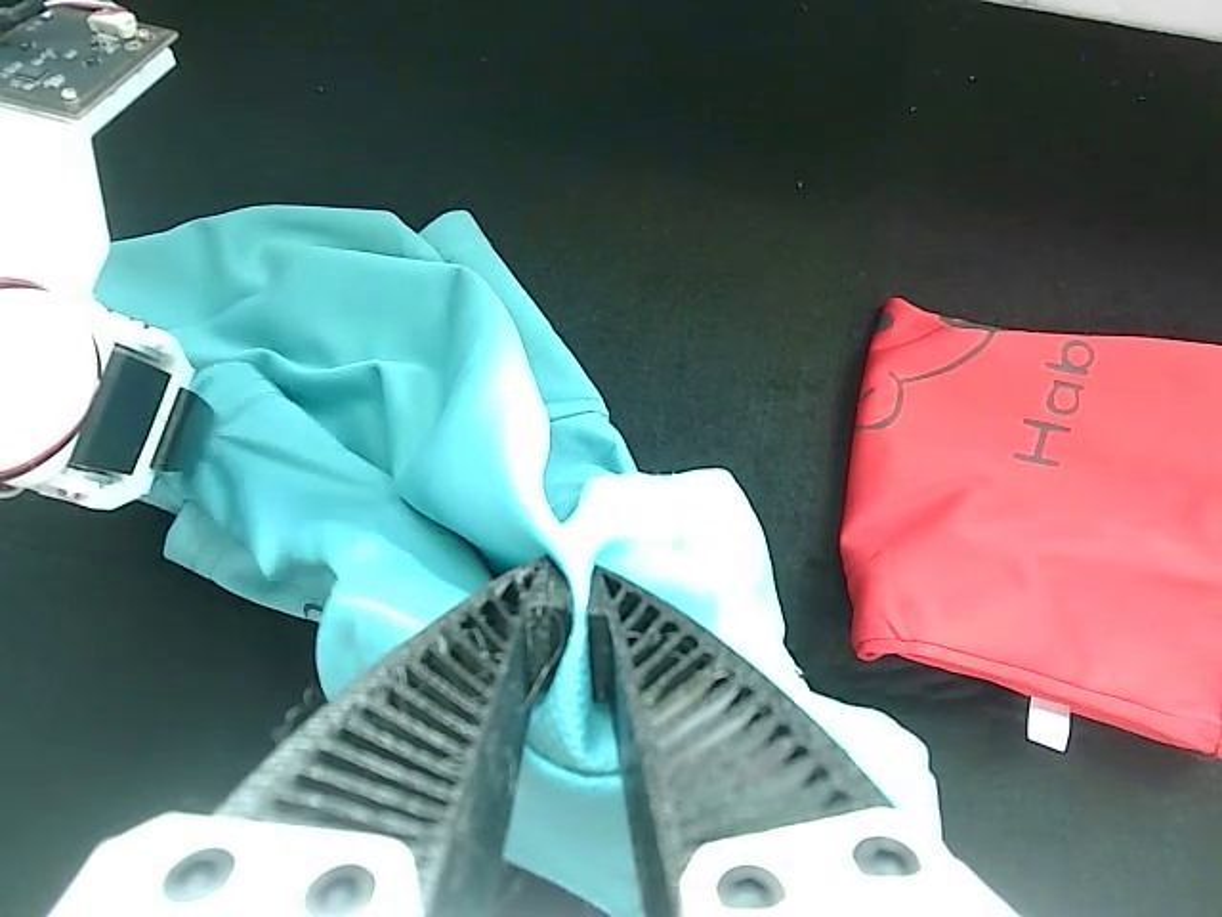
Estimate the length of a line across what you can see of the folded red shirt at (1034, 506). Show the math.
Real span ~ 14.2 cm
Edge pixels: (1027, 723), (1041, 334)
Apparent span = sqrt((1041 - 1027)**2 + (723 - 334)**2) = 389 px
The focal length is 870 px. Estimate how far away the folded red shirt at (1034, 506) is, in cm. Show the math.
Distance from the camera = focal length * real span / apparent span = 870 * 14.2 / 389 = 31.8 cm
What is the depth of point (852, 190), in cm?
35.8
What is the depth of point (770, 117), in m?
0.37
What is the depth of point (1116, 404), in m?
0.31
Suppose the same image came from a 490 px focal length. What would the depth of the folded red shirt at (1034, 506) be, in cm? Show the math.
Distance from the camera = focal length * real span / apparent span = 490 * 14.2 / 389 = 17.9 cm
